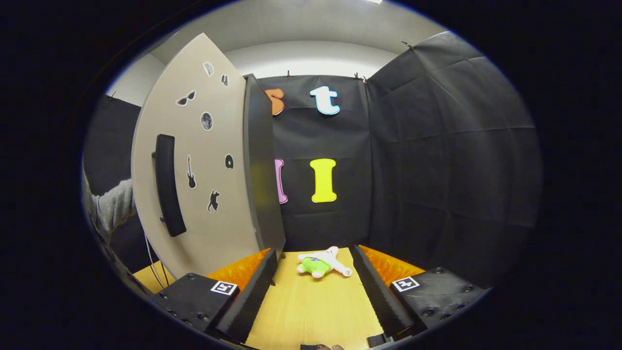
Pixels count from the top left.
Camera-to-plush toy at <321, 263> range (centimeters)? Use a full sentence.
Measured from the camera, the plush toy at <321, 263> is 54.4 centimetres away.
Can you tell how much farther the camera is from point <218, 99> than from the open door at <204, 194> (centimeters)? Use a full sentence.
Relative to the open door at <204, 194>, point <218, 99> is further back by 3.8 centimetres.
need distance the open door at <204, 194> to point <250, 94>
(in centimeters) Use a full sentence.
The distance of the open door at <204, 194> from point <250, 94> is about 41.3 centimetres.
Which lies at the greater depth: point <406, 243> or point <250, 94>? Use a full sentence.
Of point <406, 243> and point <250, 94>, the more remote from the camera is point <406, 243>.
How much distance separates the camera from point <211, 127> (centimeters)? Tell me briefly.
The picture puts point <211, 127> at a depth of 27.3 centimetres.
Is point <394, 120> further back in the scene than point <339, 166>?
No
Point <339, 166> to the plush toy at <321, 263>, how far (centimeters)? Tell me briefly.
Straight-line distance, point <339, 166> to the plush toy at <321, 263>: 65.8 centimetres.
